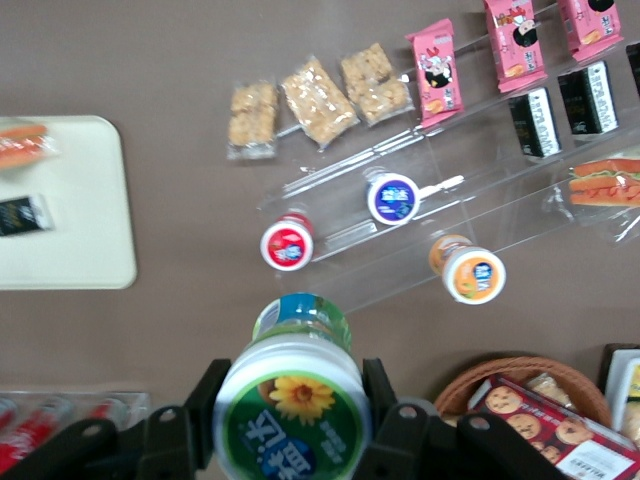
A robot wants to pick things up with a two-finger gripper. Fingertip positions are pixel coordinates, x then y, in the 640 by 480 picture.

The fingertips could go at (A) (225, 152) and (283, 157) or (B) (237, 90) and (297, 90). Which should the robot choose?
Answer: A

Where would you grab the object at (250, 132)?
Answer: [[225, 118], [283, 119]]

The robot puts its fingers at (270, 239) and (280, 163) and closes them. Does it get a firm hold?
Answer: No

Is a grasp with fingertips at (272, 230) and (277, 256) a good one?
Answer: No

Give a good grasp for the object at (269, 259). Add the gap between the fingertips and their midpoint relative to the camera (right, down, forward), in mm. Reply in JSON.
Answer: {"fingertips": [[260, 226], [319, 256]], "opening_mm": 78, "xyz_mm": [-40, 1, 455]}

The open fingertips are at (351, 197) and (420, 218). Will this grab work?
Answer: Yes

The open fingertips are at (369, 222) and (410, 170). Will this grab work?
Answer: Yes

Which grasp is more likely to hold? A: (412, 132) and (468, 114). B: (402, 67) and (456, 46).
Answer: B

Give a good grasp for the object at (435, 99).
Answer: [[399, 89], [466, 78]]

